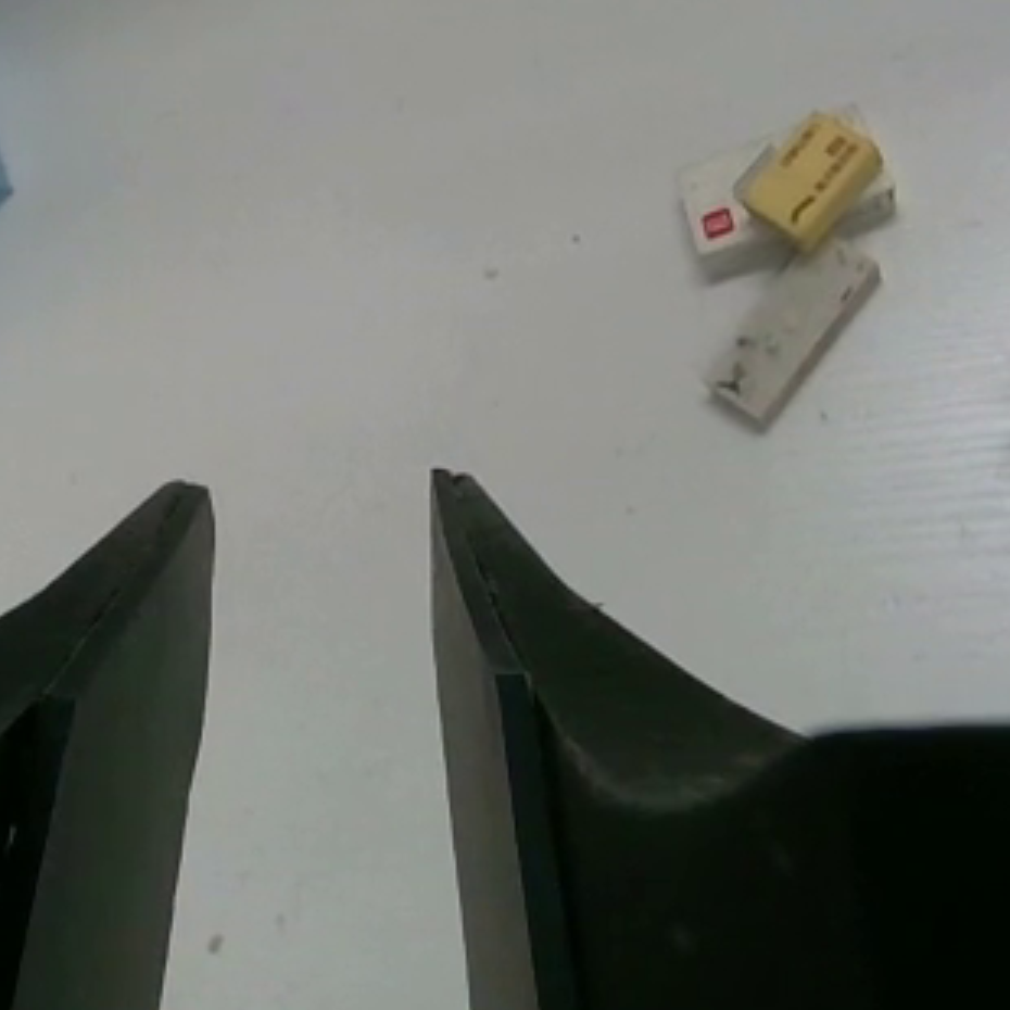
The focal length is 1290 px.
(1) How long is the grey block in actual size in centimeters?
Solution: 5.6 cm
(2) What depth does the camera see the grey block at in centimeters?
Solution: 35.4 cm
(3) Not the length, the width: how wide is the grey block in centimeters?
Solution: 2.2 cm
